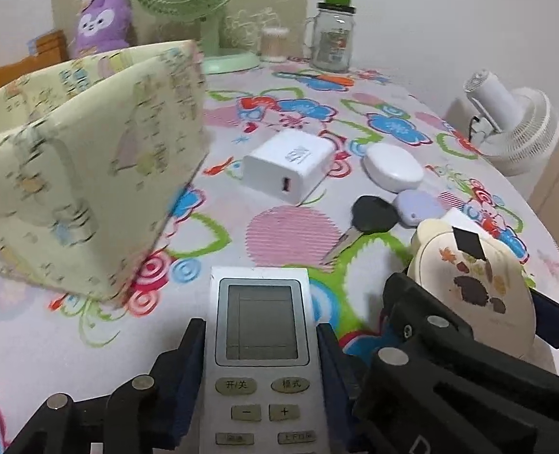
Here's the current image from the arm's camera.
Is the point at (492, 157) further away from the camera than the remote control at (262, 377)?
Yes
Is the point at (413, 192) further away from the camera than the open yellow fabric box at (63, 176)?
Yes
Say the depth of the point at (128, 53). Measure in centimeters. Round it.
About 17 centimeters
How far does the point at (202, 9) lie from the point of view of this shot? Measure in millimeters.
About 367 millimeters
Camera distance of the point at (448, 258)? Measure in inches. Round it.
About 5 inches
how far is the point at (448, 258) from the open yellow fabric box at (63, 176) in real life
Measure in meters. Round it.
About 0.15 meters
